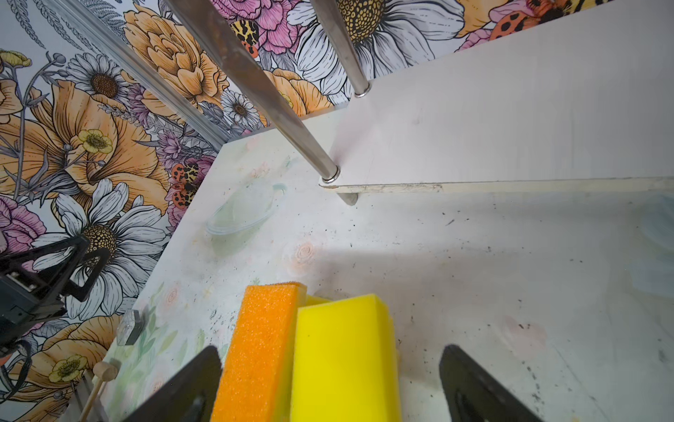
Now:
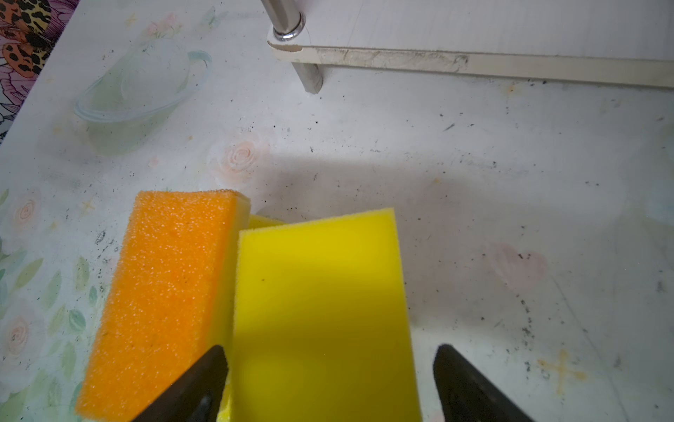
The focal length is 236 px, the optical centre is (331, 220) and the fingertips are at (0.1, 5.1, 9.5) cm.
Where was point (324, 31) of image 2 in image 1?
[352, 175]
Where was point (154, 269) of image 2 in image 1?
[253, 331]
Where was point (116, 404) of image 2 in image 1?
[230, 415]
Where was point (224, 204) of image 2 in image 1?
[290, 292]
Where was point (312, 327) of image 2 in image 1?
[333, 362]
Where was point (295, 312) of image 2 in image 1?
[324, 353]
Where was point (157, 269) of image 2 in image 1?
[255, 331]
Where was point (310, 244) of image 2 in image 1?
[333, 314]
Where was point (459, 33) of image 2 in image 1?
[434, 171]
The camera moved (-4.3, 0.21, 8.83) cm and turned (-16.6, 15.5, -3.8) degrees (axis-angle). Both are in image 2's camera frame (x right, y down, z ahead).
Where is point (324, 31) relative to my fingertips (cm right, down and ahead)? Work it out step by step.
Match in image 1: (352, 175)
Lens distortion: small, but non-square pixels can throw off triangulation
Depth ≈ 19.7 cm
Right of the camera ≈ -0.5 cm
Down from the camera ≈ -14.7 cm
Offset = (right, down, depth) - fingertips = (-0.5, -14.7, 19.7) - (0.1, 5.1, 9.5) = (-0.6, -19.8, 10.2) cm
Is that point where the fingertips would close? no
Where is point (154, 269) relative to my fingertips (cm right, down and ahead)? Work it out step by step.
Match in image 1: (253, 331)
Lens distortion: small
Corrected for the turn = (253, 331) rotated by (16.6, -15.5, 3.8) degrees = (179, 257)
Parallax in x = 179 - 154 = 25 px
Pixels from centre = 179 - 331 = -152 px
Depth = (focal length · move right - pixels from centre · move ahead) / parallax = (236 · (-4.3) - (-152) · 8.83) / 25 = (-1014.8 - (-1342.16)) / 25 = 327.36 / 25 = 13.1 cm
Right of the camera ≈ -9.8 cm
Down from the camera ≈ 2.5 cm
Offset = (right, down, depth) - fingertips = (-9.8, 2.5, 13.1) - (0.1, 5.1, 9.5) = (-9.9, -2.6, 3.6) cm
Is that point where the fingertips would close? no
